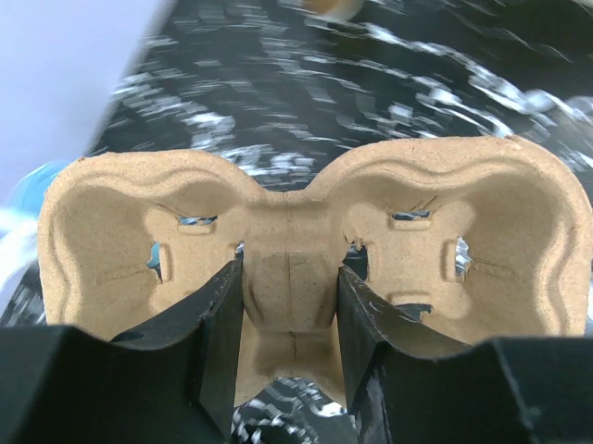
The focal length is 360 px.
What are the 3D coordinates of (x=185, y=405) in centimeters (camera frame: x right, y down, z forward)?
(-2.0, 3.2, 6.3)

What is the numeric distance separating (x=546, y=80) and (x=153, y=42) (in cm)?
52.7

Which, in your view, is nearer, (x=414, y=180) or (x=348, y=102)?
(x=414, y=180)

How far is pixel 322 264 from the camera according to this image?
0.141m

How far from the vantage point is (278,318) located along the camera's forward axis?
145mm

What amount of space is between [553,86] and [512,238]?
302 mm

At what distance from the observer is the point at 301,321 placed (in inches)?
5.71

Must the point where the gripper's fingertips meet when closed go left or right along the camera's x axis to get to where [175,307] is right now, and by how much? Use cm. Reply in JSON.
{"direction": "left", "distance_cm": 3.0}

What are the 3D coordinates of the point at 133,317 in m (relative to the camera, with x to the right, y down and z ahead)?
(-0.082, 0.046, 0.179)

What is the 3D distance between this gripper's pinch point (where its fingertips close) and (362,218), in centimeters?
4.7

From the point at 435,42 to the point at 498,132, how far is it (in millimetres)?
125

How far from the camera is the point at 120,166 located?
0.147m

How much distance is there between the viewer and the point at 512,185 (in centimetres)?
13.7

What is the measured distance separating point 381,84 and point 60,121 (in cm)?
45.6

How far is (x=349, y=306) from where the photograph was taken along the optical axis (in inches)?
4.11

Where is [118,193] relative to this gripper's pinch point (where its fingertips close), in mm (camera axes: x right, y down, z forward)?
(-77, -33, 8)

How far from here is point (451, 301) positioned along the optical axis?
0.175 m

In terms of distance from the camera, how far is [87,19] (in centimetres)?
48.2

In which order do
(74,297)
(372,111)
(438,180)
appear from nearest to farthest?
(438,180), (74,297), (372,111)

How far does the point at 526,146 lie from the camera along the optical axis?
0.126 meters

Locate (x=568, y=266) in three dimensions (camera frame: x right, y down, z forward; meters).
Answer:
(0.099, 0.015, 0.130)

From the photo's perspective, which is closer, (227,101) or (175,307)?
(175,307)

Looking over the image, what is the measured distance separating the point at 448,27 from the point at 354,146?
16.6 cm

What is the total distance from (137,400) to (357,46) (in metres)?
0.463

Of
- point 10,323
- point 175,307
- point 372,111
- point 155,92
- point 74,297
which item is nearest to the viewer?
point 175,307

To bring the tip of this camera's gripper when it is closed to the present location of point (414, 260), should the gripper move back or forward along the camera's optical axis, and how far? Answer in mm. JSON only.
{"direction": "forward", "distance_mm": 26}
